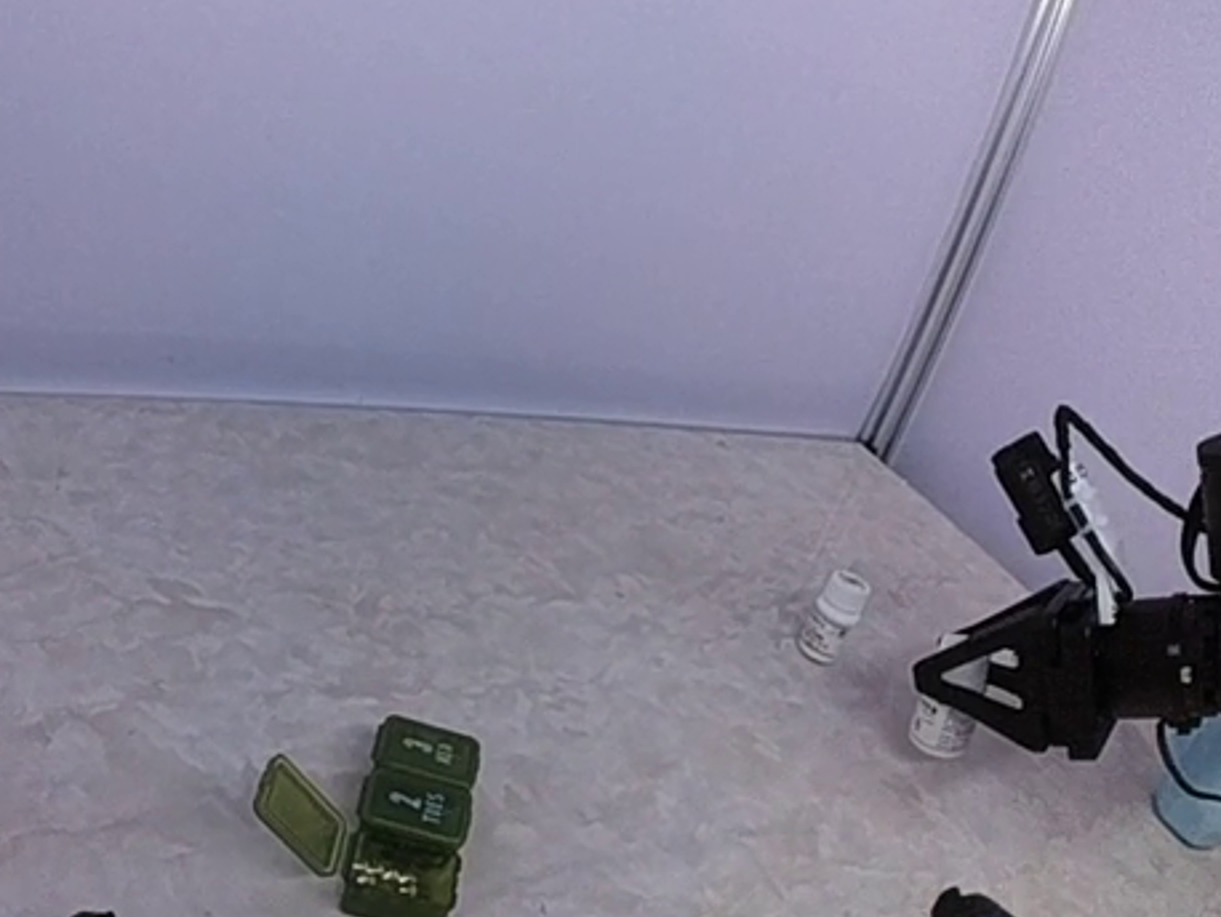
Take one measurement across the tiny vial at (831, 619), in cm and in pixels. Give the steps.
True size ≈ 5.5 cm
Endpoints: (810, 656), (858, 576)
Size in the image = √((858 - 810)² + (656 - 576)²) = 93 px
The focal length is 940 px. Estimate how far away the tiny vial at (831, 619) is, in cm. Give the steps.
Depth = focal length · true size / size in the image = 940 · 5.5 / 93 = 55.6 cm
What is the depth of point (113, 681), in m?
0.374
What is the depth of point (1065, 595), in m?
0.386
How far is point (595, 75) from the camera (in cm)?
62.2
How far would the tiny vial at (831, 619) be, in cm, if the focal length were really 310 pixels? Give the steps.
Depth = focal length · true size / size in the image = 310 · 5.5 / 93 = 18.3 cm
